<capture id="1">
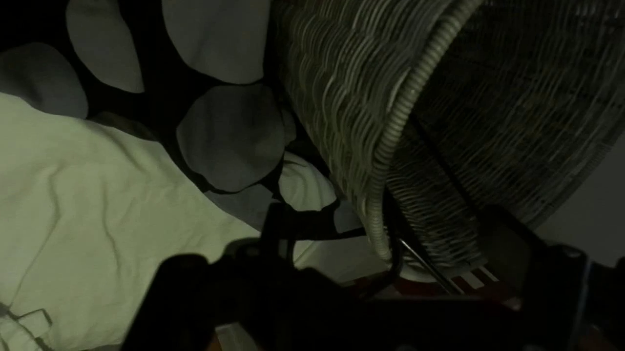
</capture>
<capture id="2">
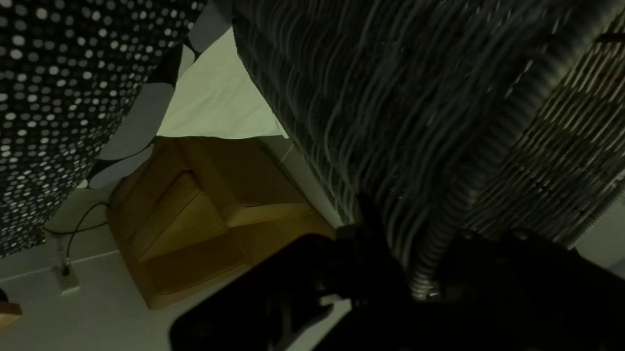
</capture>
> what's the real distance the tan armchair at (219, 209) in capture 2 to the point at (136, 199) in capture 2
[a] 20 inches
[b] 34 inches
a
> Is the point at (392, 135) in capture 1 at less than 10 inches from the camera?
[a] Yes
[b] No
a
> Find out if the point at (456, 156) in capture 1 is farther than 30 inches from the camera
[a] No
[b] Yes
a
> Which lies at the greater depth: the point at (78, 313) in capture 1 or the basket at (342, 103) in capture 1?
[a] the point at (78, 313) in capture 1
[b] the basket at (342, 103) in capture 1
a
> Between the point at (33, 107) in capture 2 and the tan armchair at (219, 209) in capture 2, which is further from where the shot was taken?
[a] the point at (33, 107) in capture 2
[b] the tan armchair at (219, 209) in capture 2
b
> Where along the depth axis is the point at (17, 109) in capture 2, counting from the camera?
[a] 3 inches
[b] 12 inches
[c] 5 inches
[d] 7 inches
d
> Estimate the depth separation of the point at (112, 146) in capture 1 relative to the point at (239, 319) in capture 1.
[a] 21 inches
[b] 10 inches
b
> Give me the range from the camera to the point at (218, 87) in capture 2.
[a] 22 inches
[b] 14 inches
a
